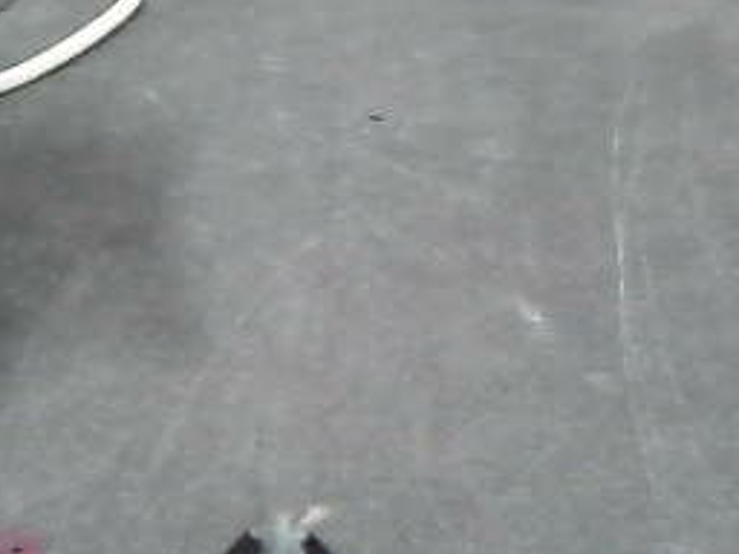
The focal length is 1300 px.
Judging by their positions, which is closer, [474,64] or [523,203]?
[523,203]

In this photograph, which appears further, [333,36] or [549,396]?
[333,36]

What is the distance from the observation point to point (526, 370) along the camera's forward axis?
372mm

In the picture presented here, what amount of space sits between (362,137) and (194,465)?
0.199 m

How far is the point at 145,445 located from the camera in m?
0.322

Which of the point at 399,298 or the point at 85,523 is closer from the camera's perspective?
the point at 85,523

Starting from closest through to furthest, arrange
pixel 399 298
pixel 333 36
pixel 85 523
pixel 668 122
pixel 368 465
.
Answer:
pixel 85 523, pixel 368 465, pixel 399 298, pixel 668 122, pixel 333 36

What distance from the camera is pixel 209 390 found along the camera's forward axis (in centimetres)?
34.5

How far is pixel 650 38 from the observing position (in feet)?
1.996

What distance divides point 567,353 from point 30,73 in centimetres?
24.1

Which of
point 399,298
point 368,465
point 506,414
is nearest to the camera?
point 368,465

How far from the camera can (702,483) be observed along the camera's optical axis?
33.8 cm

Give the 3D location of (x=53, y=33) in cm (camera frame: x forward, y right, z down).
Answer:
(53.4, -13.0, -10.1)

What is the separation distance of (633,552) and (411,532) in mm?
53

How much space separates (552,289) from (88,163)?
0.164 metres

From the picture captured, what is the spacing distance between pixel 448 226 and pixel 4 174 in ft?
0.491

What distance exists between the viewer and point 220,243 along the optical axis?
16.17 inches

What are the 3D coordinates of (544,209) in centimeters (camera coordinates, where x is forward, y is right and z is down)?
(45.6, 6.0, -2.4)

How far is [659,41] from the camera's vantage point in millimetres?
606

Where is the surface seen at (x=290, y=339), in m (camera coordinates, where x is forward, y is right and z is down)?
(0.370, -0.023, 0.018)

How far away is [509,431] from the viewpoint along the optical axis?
0.347 metres

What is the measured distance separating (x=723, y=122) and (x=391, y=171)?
0.503 feet

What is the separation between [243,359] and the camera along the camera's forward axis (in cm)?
35.9
